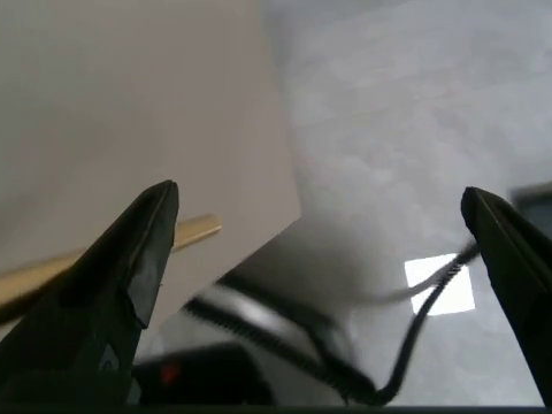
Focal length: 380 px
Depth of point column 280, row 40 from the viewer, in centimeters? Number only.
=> 74.5
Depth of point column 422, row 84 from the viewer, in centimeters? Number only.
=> 69.3
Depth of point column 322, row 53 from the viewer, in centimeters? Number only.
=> 73.0
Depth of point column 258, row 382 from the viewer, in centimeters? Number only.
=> 54.2
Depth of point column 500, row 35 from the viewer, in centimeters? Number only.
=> 65.7
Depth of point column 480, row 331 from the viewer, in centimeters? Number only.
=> 69.1
